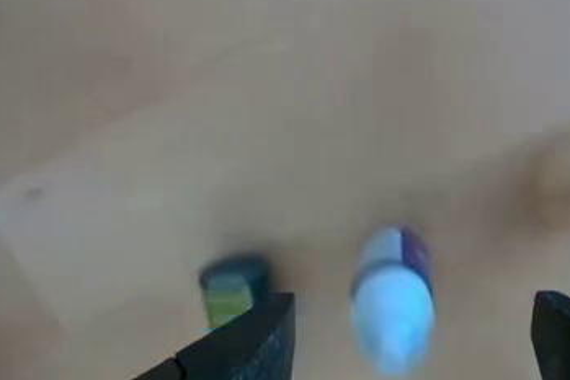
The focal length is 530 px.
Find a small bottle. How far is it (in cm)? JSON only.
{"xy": [391, 281], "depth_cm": 11.5}
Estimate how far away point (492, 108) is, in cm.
12.9
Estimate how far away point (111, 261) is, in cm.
14.8
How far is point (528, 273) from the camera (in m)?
0.143
